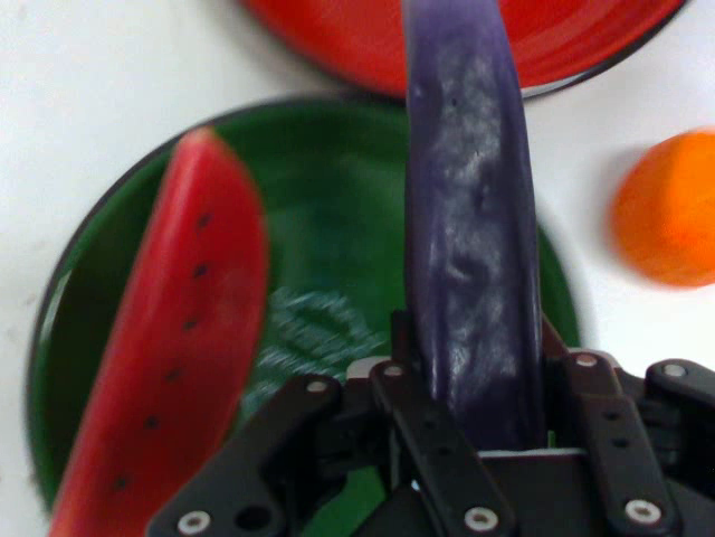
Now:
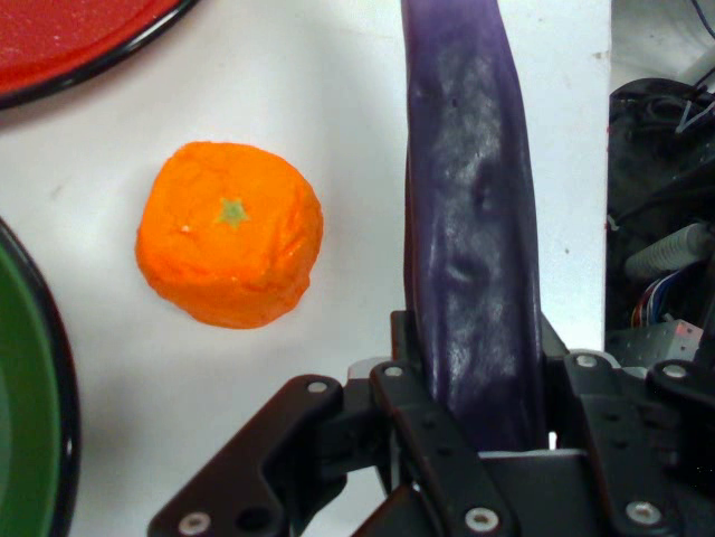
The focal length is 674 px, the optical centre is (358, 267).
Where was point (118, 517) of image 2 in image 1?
hidden
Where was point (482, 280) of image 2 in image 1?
moved
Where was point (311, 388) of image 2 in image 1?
on the gripper
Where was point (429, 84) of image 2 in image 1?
moved
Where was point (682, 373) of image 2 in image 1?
on the gripper
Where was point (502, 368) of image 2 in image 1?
moved
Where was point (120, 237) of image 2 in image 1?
[566, 220]
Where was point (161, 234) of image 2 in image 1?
[676, 216]
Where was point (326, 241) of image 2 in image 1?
out of view
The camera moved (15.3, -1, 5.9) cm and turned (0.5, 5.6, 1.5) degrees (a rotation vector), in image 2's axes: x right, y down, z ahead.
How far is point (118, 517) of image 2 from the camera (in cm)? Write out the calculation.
Match in image 1: hidden, so can't triangulate
Depth by eye: about 24.1 cm
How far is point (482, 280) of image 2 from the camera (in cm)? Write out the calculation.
Match in image 1: it moved, so can't triangulate
Depth by eye: about 16.2 cm
